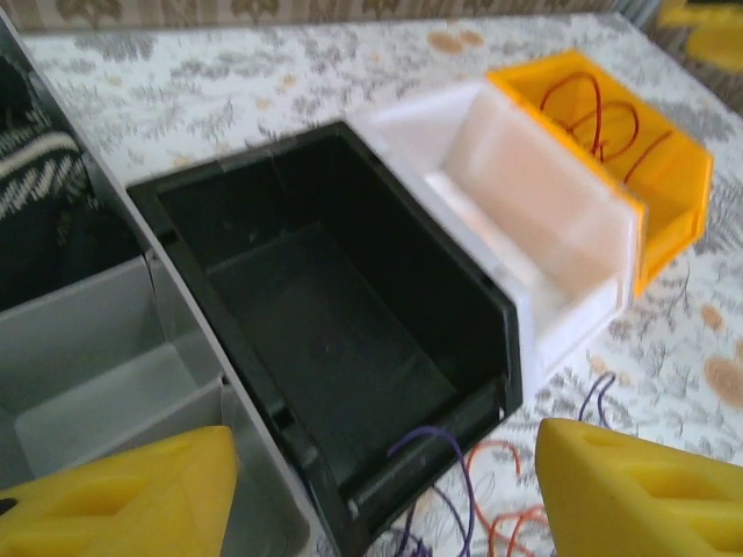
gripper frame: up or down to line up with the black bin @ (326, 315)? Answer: down
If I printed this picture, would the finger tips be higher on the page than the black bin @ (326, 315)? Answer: no
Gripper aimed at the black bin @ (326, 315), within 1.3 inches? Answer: no
